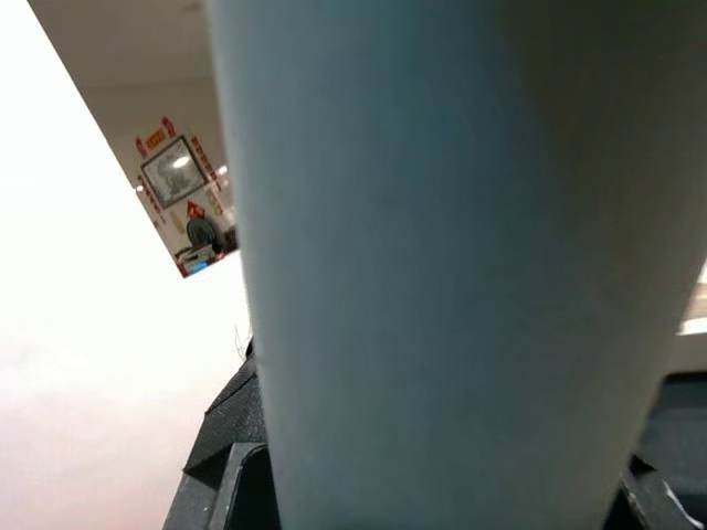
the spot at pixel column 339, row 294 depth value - 0.076 m.
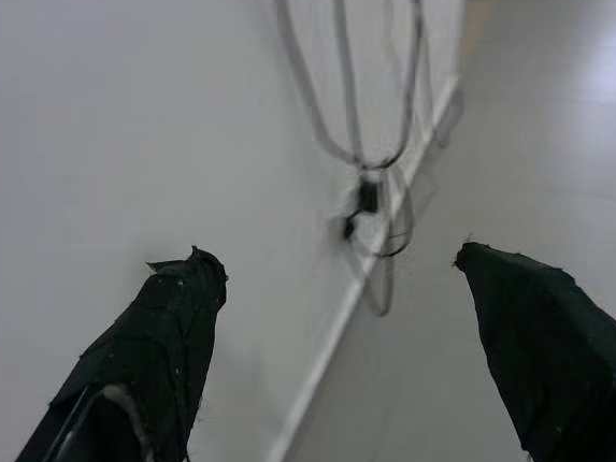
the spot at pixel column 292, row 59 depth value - 0.480 m.
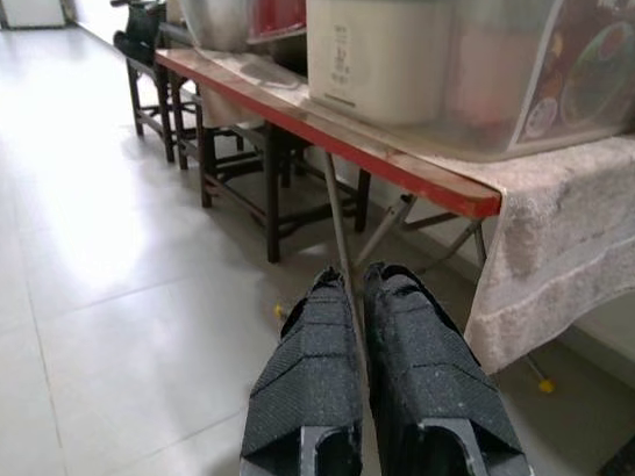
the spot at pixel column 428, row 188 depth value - 0.422 m.
